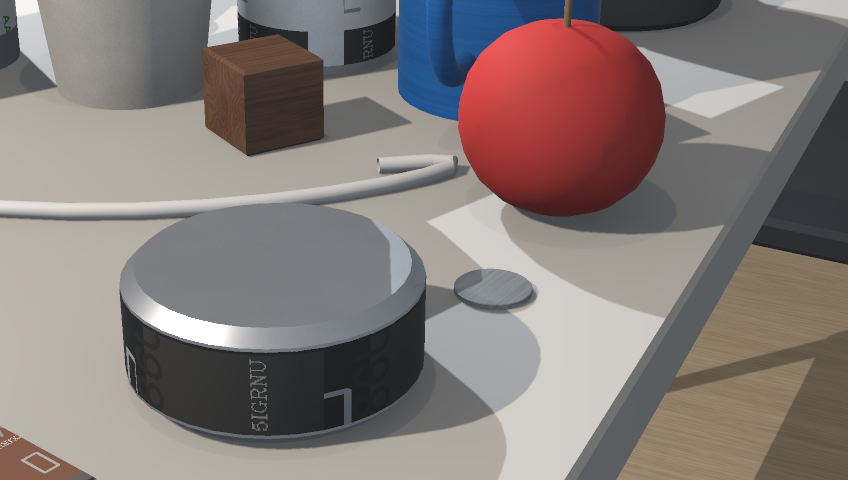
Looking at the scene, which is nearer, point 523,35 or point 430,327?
point 430,327

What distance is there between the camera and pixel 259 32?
650 millimetres

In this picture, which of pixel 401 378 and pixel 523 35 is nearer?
pixel 401 378

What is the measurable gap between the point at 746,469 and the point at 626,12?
118.1cm

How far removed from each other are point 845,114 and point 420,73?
1.074 metres

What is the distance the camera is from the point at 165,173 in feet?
1.818

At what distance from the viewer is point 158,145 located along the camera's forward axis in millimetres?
579

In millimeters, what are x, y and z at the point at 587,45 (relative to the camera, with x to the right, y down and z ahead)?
(55, -65, 496)

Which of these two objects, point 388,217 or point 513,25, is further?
point 513,25

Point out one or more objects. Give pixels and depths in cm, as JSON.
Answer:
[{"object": "cube", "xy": [263, 94], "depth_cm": 56.3}]

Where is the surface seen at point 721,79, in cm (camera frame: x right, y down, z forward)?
(13.2, -7.1, 66.1)

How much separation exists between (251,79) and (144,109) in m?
0.076

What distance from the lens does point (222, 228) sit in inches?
16.98

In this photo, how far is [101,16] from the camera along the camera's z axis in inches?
23.20

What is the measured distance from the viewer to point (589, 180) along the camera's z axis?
49.5 cm

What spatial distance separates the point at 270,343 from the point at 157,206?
0.153 m

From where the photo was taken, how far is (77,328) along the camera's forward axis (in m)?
0.448

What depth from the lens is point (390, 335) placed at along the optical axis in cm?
39.3
